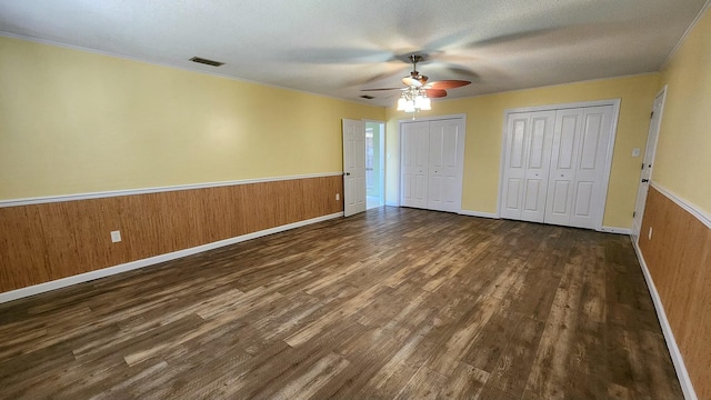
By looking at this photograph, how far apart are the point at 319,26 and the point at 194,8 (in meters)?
0.92

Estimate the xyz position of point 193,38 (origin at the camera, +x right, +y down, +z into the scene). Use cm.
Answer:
(-148, -148, 266)

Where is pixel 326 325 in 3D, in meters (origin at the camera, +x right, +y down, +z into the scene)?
(-0.23, 0.98, 2.27)

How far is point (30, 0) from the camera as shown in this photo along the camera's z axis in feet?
6.49

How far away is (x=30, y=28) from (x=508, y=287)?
4791 mm

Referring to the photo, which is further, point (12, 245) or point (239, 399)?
point (12, 245)

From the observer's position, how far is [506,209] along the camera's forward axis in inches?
214

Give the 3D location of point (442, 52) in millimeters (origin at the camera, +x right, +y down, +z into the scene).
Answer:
(918, -1550, 3061)

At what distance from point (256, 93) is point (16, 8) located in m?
2.43

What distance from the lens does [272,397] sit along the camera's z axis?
5.29 feet

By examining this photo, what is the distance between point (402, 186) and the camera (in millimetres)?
6762

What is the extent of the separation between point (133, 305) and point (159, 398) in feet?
4.37

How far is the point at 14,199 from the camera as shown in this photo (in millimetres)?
2629

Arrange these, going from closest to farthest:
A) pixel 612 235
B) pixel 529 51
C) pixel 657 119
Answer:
pixel 529 51
pixel 657 119
pixel 612 235

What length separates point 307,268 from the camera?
11.0 ft

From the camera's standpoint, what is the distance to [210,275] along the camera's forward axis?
320cm

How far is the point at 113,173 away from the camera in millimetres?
3156

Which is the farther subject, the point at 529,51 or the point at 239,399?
the point at 529,51

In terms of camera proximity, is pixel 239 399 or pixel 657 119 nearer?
pixel 239 399

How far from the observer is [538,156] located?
4.99 meters

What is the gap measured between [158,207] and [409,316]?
315 cm

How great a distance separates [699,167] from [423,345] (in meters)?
2.14

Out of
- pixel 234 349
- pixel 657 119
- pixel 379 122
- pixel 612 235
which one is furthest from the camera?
pixel 379 122
